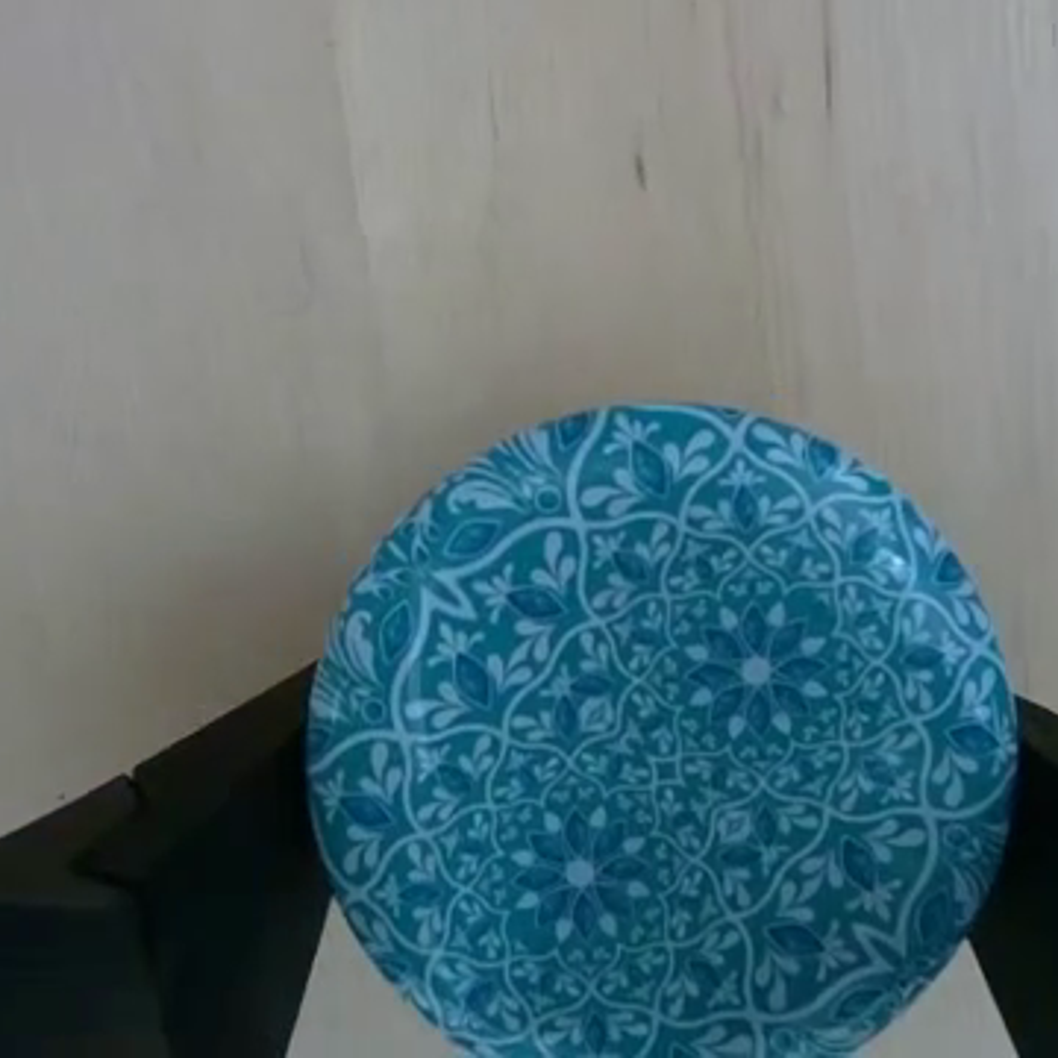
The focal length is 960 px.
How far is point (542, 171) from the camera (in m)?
0.116
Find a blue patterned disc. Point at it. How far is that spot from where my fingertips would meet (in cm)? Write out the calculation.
Where the fingertips would meet: pixel (632, 705), depth: about 11.0 cm
Blue patterned disc: pixel (662, 733), depth: about 8.1 cm
Forward = object depth - fingertip depth = 8.1 - 11.0 = -2.9 cm
Right of the fingertips: about 0.0 cm
Down from the fingertips: about -0.3 cm
Total distance = sqrt(forward^2 + right^2 + down^2) = sqrt((-2.9)^2 + 0.0^2 + (-0.3)^2) = 2.9 cm
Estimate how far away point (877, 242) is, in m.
0.117
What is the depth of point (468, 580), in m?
0.081
